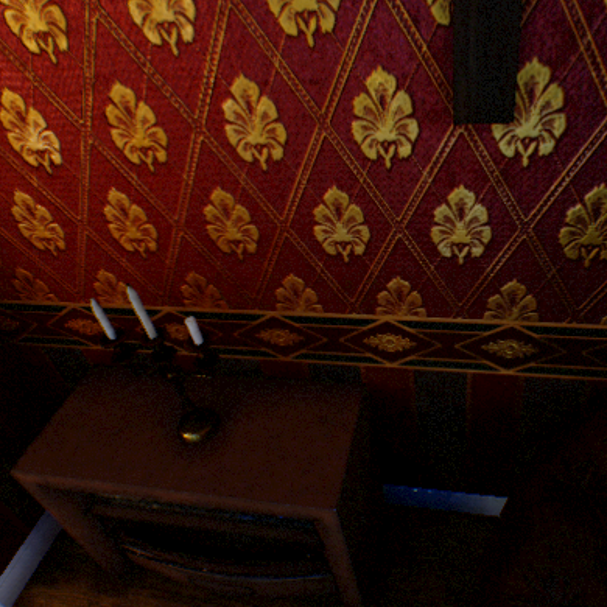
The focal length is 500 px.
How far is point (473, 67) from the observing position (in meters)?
1.05

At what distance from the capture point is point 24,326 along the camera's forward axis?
228cm

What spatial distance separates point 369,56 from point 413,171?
12.4 inches

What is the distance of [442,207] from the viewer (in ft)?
4.42

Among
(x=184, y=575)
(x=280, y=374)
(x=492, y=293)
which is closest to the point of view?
(x=492, y=293)

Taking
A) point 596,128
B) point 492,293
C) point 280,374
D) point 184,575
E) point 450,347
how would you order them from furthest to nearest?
point 184,575 → point 280,374 → point 450,347 → point 492,293 → point 596,128

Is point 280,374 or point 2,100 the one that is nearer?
point 2,100

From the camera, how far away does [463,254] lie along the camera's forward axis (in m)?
1.43

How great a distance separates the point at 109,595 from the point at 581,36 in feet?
9.27

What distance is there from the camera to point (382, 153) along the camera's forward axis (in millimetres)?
1293

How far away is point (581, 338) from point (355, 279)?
76cm

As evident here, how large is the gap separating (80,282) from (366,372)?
112 centimetres

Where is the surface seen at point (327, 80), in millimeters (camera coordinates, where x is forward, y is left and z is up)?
(1207, -64, 558)

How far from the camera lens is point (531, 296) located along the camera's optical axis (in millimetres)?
1462

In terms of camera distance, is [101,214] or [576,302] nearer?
[576,302]

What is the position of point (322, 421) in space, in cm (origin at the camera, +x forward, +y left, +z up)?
(185, -8, -42)

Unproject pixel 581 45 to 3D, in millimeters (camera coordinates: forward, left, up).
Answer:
(986, -610, 567)

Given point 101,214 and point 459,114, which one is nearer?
point 459,114

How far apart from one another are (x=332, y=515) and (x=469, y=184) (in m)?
1.10

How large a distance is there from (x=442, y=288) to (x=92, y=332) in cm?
145

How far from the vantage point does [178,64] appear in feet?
4.25

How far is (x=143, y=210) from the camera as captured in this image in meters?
1.67

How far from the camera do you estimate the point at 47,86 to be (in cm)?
145
